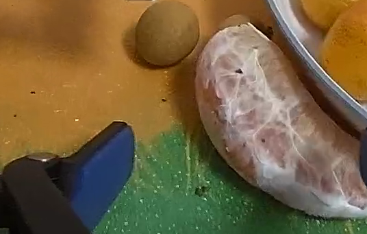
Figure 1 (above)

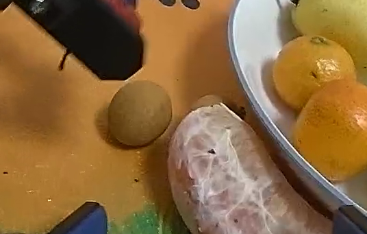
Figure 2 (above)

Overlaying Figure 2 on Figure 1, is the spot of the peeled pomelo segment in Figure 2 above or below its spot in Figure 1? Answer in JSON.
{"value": "below"}
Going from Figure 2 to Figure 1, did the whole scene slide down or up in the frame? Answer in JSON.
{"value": "up"}
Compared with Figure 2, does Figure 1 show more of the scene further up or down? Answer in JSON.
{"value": "down"}
